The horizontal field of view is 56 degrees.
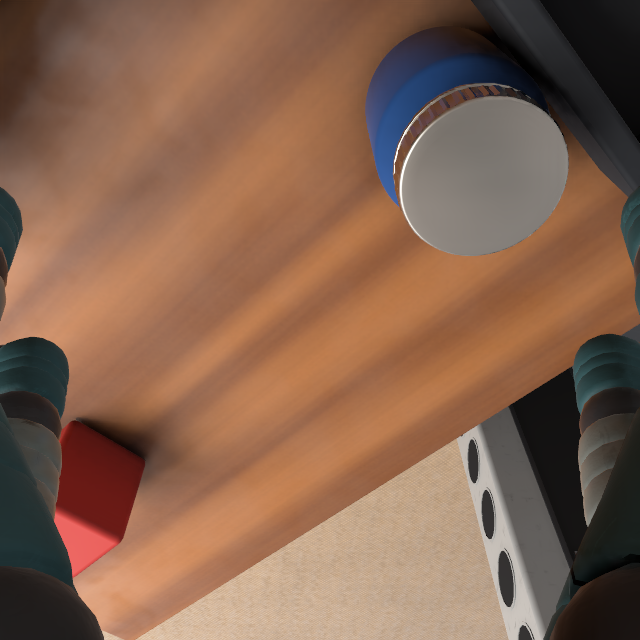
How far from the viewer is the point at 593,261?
274 millimetres

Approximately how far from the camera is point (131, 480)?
330 mm

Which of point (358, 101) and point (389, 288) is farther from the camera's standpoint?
point (389, 288)

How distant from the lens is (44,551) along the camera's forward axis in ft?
0.168

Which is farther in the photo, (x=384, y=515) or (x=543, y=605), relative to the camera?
(x=384, y=515)

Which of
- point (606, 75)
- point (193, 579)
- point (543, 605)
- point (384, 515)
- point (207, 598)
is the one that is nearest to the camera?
point (606, 75)

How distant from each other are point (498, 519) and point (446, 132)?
61.8 cm

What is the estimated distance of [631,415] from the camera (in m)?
0.112

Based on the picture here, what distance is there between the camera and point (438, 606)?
1.773 metres

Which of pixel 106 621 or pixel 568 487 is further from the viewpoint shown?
pixel 568 487

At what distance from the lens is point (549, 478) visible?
0.703 metres

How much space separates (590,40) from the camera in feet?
0.669

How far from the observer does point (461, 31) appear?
206 millimetres

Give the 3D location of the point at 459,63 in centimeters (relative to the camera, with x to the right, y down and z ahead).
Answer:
(4.1, -7.5, 17.4)

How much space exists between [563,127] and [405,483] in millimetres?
1309

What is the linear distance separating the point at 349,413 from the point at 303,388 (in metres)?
0.031

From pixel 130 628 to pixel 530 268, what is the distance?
0.398m

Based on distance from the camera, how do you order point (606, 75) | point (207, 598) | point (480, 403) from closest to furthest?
1. point (606, 75)
2. point (480, 403)
3. point (207, 598)

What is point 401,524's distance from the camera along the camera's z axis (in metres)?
1.547

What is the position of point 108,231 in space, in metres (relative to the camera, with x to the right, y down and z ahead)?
(-0.093, -0.039, 0.264)

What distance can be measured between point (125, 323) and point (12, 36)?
0.426 ft

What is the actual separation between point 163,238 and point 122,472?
141mm

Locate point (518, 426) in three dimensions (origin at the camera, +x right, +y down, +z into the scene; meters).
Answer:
(0.255, 0.137, 0.771)
